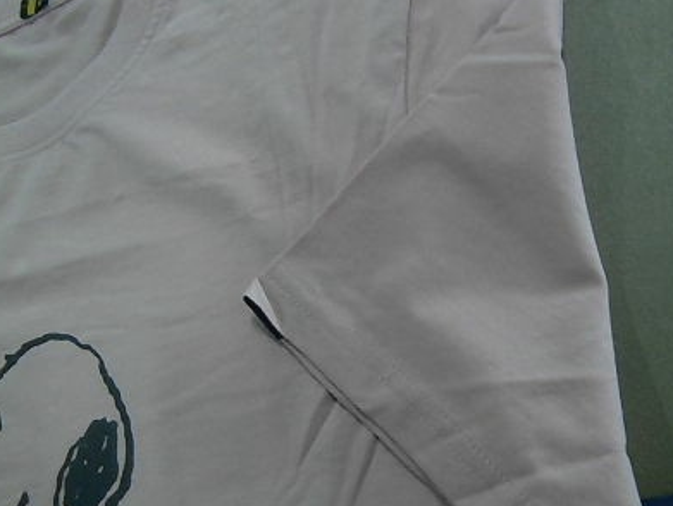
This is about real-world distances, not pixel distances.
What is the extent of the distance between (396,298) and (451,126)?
0.06 metres

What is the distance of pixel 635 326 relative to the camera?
24.1 centimetres

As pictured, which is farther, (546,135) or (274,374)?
(274,374)

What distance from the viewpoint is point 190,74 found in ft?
1.11

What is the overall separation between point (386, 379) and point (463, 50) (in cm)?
12.2

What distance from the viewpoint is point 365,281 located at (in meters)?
0.28

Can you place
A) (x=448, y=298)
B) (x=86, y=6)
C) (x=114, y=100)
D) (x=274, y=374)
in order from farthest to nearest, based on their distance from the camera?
1. (x=86, y=6)
2. (x=114, y=100)
3. (x=274, y=374)
4. (x=448, y=298)

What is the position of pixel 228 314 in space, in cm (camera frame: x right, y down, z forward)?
(-4.0, 2.3, 29.8)

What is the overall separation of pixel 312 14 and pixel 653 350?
18.5 cm

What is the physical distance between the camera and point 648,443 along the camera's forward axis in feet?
0.75

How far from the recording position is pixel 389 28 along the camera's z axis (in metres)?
0.31

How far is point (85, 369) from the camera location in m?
0.32

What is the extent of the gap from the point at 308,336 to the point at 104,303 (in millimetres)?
94

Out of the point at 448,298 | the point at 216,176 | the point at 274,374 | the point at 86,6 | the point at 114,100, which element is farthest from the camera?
the point at 86,6

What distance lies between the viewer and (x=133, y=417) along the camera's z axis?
300mm

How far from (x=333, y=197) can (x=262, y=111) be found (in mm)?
51

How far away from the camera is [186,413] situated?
11.49 inches

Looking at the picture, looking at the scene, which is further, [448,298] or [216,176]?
[216,176]

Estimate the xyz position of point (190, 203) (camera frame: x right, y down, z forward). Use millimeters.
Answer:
(-58, -19, 319)

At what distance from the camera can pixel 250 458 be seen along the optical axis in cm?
27.6

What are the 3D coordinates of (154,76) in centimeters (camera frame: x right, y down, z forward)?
(-7.7, -7.5, 34.7)

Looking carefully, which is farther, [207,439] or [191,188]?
[191,188]

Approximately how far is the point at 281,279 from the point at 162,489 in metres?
0.09
